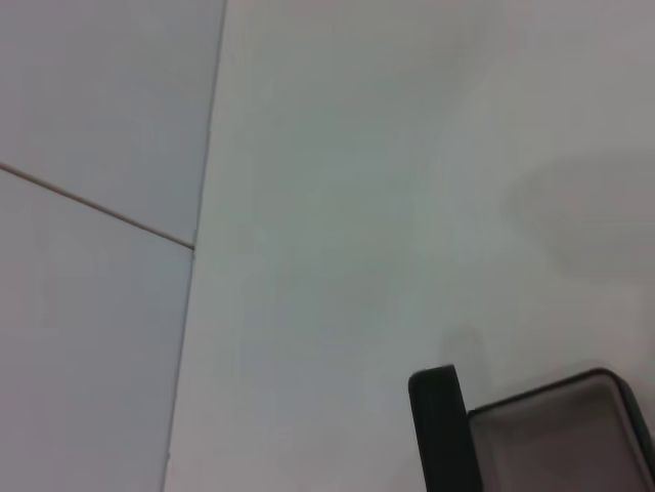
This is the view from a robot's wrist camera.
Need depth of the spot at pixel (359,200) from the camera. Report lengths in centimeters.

33 cm

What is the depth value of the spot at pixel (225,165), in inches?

17 in

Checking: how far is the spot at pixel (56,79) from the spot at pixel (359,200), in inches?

8 in

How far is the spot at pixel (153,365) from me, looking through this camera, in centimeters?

37 cm

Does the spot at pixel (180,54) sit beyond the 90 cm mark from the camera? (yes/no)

no

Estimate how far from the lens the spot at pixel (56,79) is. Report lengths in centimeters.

37 cm

